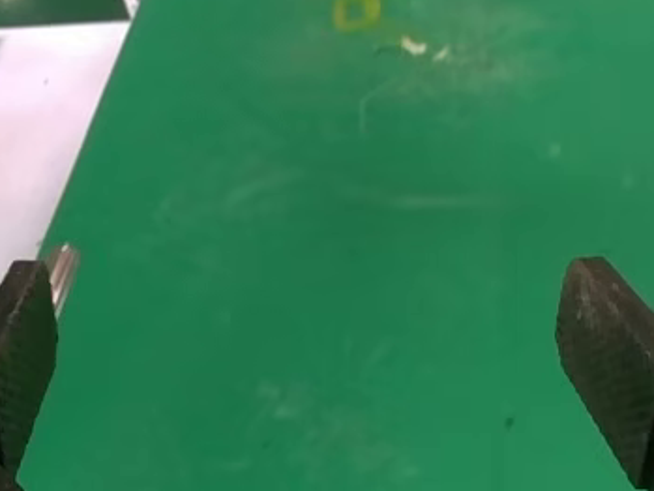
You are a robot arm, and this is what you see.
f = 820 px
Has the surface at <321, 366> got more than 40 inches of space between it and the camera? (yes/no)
No
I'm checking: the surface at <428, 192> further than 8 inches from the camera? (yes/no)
Yes
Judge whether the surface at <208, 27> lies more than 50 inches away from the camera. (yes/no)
No
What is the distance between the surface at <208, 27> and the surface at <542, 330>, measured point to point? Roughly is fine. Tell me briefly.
Just about 13 inches.
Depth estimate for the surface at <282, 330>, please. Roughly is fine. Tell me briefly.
Maybe 16 inches.
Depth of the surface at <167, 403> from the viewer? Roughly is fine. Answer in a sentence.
The surface at <167, 403> sits about 15 inches away.
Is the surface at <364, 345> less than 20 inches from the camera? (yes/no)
Yes
